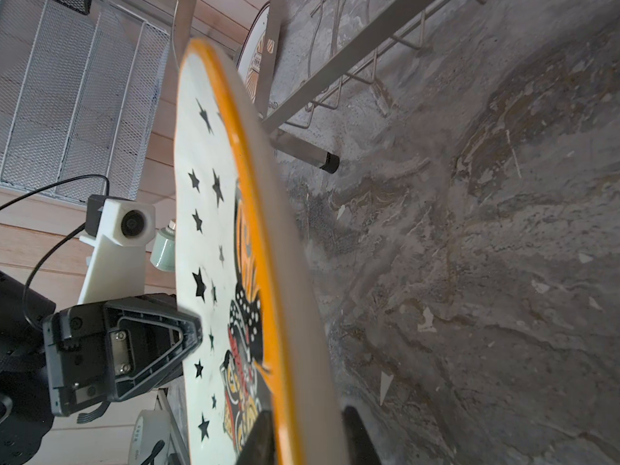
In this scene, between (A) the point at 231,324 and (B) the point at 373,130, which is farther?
(B) the point at 373,130

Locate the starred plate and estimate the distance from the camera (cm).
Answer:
(214, 238), 16.9 cm

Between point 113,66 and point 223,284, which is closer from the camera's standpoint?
point 223,284

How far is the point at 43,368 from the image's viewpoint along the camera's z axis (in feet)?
0.879

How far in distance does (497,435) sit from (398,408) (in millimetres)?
57

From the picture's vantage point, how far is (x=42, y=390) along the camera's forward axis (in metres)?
0.272

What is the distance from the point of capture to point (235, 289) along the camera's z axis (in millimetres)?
145

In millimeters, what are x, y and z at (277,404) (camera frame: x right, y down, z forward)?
(-6, 31, 62)

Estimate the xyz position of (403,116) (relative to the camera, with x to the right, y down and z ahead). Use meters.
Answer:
(0.067, -0.078, 0.239)

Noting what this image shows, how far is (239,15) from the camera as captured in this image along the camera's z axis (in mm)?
658

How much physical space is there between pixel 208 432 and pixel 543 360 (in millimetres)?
181

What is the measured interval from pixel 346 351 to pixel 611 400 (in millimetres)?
148

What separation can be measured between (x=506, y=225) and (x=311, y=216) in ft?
0.600

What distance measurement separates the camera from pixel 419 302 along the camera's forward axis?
0.194 metres

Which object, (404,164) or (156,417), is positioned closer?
(404,164)

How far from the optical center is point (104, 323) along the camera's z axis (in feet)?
0.732

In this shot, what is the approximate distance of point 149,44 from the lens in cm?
59.9

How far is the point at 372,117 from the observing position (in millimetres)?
268
